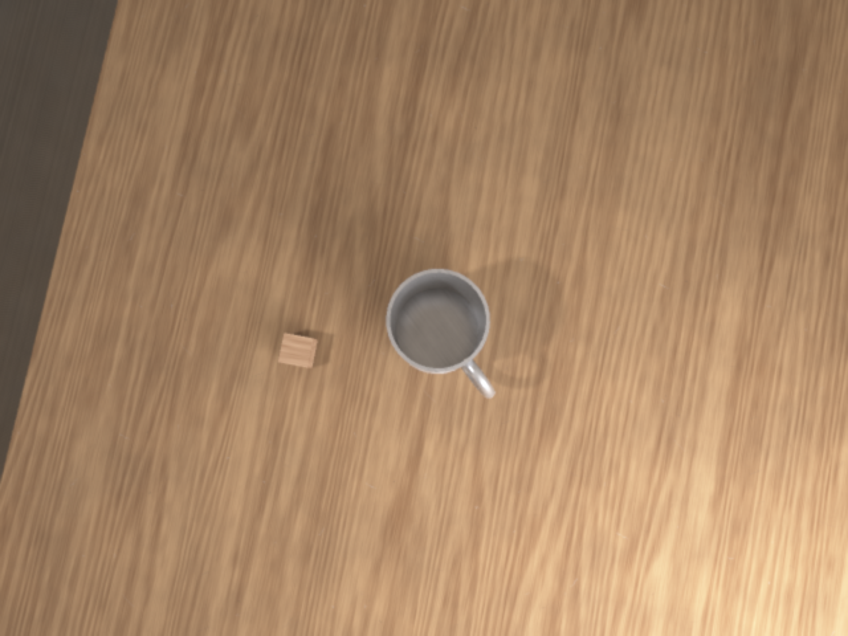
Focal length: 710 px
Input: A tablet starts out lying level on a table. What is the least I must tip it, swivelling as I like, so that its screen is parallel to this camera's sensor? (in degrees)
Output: 5°.
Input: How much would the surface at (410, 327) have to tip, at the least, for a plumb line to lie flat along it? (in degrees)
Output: 90°.
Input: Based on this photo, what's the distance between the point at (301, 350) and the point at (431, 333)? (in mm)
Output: 122 millimetres.
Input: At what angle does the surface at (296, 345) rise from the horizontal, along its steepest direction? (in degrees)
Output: 0°.
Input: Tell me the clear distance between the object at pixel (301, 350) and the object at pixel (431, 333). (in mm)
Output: 72 millimetres.
